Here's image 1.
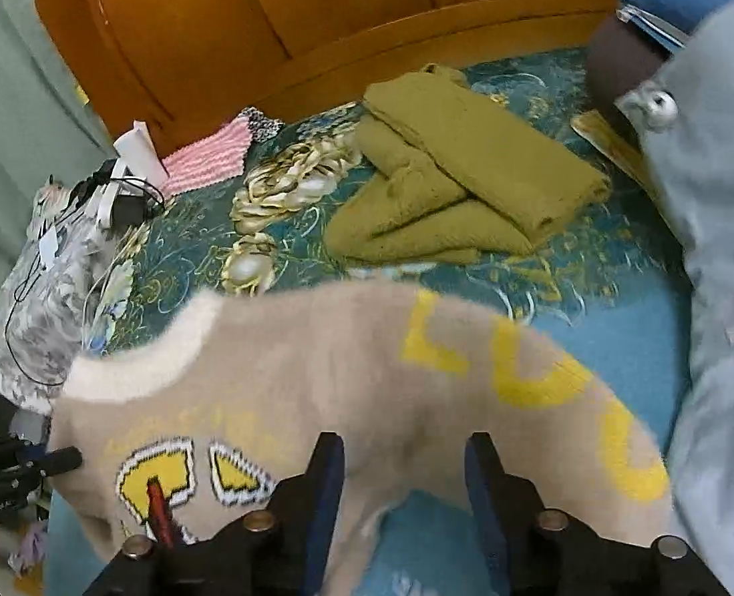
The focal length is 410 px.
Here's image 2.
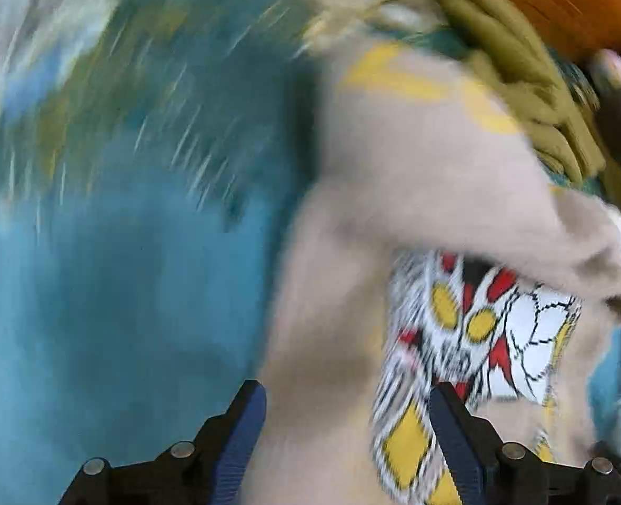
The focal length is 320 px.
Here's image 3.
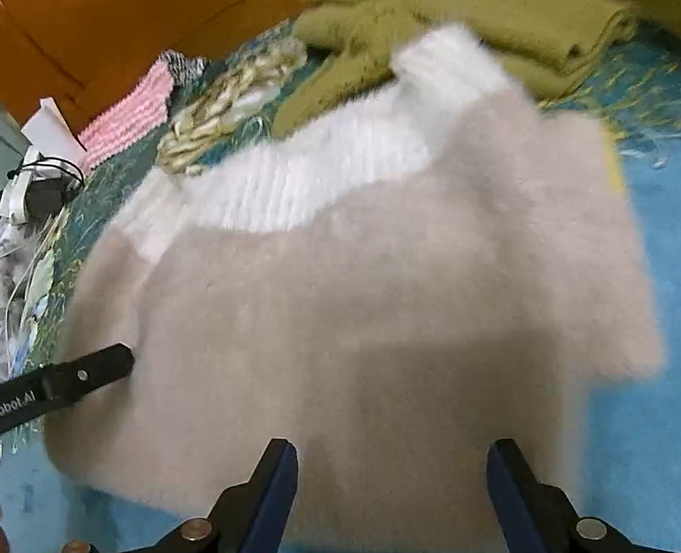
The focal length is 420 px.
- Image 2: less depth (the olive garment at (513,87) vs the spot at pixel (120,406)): The spot at pixel (120,406)
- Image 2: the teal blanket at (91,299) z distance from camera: 15.3 cm
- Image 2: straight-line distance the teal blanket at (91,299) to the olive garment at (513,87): 43.2 cm
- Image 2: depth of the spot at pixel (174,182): 18.5 cm
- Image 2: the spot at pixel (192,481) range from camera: 6.0 cm
